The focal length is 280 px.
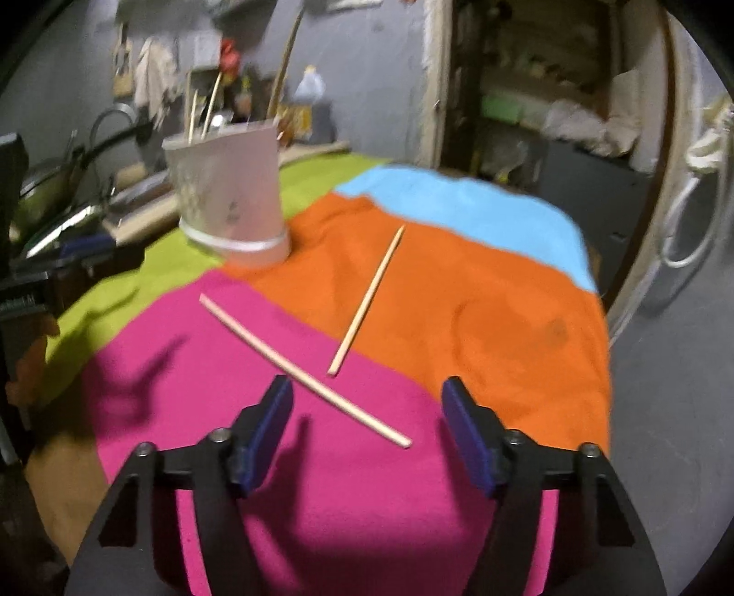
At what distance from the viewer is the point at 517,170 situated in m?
1.29

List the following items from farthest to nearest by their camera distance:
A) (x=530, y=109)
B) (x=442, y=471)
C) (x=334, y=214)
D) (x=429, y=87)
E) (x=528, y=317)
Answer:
(x=530, y=109), (x=429, y=87), (x=334, y=214), (x=528, y=317), (x=442, y=471)

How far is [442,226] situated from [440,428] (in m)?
0.23

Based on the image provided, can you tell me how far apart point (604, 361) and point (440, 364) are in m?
0.15

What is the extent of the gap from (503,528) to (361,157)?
59.3 cm

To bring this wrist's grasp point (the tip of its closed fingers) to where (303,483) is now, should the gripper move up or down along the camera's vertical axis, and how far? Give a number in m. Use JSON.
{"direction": "down", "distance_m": 0.045}

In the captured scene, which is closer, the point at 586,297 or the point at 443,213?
the point at 586,297

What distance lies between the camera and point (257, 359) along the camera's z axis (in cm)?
16.5

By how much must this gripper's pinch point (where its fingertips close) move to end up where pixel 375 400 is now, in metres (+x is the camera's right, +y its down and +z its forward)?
(0.005, 0.014, 0.017)

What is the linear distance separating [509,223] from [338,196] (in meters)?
0.22

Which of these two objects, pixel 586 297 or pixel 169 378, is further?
pixel 586 297

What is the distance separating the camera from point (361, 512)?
0.10 m

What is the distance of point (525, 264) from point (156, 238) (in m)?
0.51

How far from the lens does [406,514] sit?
0.323 ft

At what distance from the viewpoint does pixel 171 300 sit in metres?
0.20

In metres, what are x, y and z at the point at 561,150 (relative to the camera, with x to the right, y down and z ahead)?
(0.693, -0.549, 0.695)

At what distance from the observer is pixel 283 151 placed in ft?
2.22

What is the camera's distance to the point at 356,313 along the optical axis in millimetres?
196

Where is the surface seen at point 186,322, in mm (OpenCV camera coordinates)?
(-135, 13, 184)

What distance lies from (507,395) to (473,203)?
278 millimetres

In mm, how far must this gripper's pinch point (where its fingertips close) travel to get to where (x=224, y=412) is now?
82

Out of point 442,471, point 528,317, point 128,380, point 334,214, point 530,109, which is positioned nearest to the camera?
point 442,471

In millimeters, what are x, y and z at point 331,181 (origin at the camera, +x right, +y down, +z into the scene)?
(-48, -183, 385)

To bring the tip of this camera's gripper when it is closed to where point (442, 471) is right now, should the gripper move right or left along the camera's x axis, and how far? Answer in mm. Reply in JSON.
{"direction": "right", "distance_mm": 36}

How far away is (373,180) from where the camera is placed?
0.38 m

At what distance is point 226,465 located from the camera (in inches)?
2.45
